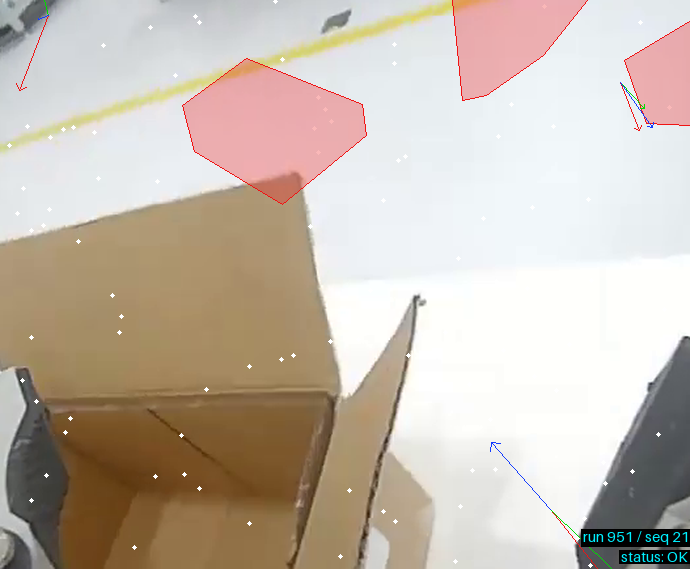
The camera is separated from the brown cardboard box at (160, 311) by 378 mm.
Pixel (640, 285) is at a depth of 485 mm.
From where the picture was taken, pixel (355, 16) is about 2458 mm away.
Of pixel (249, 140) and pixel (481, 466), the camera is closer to pixel (481, 466).
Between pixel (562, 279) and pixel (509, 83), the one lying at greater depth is pixel (509, 83).
